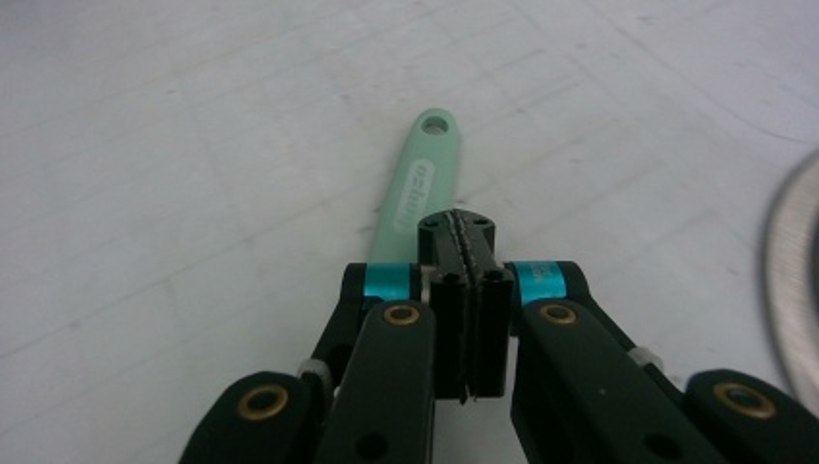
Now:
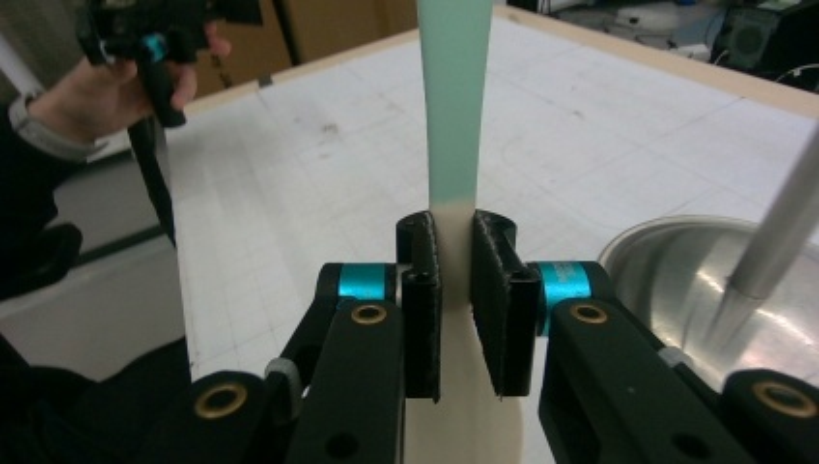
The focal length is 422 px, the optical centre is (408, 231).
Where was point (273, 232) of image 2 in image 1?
[41, 97]
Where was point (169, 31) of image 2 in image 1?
out of view
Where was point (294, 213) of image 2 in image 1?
[98, 53]
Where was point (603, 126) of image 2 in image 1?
out of view
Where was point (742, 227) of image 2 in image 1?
out of view
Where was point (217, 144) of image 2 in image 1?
out of view
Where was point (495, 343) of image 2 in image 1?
on the gripper
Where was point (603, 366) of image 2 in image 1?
on the gripper
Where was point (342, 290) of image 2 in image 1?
on the gripper
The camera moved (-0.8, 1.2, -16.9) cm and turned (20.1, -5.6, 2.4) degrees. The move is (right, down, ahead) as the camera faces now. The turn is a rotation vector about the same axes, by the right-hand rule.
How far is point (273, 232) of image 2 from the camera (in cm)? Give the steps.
In image 1: (41, 97)
Lens distortion: small
With the camera's turn undone = (41, 97) rotated by (-20.1, 5.6, -2.4) degrees = (118, 266)
Disparity in x = 118 - 273 = -155 px
Pixels from centre = 118 - 408 = -290 px
Depth = (focal length * move right - pixels from centre * move ahead) / disparity = (422 * (-0.8) - (-290) * (-16.9)) / (-155) = (-337.6 - 4901) / (-155) = -5238.6 / (-155) = 33.8 cm
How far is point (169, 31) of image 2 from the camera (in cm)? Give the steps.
In image 1: out of view, so can't triangulate
Estimated depth ~ 29.0 cm
